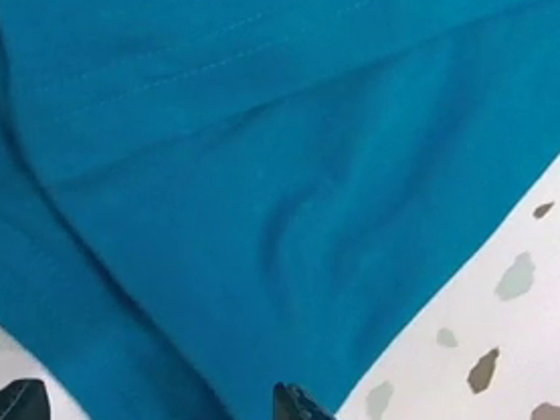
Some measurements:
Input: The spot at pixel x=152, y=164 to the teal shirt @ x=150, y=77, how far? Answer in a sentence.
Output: The Euclidean distance from the spot at pixel x=152, y=164 to the teal shirt @ x=150, y=77 measures 0.9 inches.
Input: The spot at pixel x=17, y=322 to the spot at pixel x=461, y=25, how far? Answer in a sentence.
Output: The Euclidean distance from the spot at pixel x=17, y=322 to the spot at pixel x=461, y=25 measures 5.2 inches.
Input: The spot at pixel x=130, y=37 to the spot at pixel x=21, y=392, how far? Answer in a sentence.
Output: The Euclidean distance from the spot at pixel x=130, y=37 to the spot at pixel x=21, y=392 measures 3.2 inches.
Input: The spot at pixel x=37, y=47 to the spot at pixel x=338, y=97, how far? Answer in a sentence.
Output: The Euclidean distance from the spot at pixel x=37, y=47 to the spot at pixel x=338, y=97 measures 2.9 inches.
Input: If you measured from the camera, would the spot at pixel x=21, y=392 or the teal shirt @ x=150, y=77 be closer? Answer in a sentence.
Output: Between the spot at pixel x=21, y=392 and the teal shirt @ x=150, y=77, the lens is nearest to the spot at pixel x=21, y=392.
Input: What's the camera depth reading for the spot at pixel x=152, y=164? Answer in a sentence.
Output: The distance from the camera to the spot at pixel x=152, y=164 is 7.4 inches.
